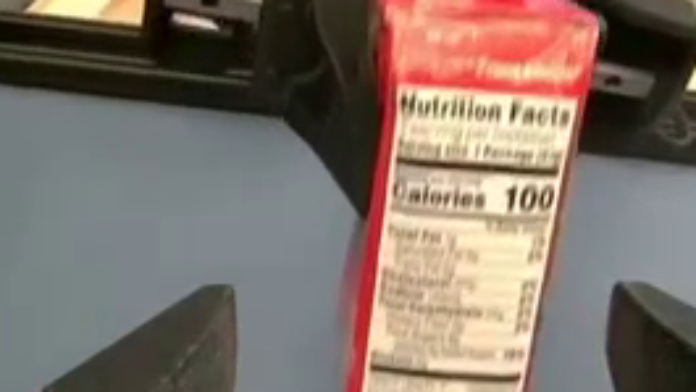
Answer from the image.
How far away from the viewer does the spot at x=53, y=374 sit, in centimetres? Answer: 34.4 centimetres
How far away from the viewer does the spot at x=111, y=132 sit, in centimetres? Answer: 50.3 centimetres
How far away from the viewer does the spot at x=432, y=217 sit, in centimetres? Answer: 16.4 centimetres
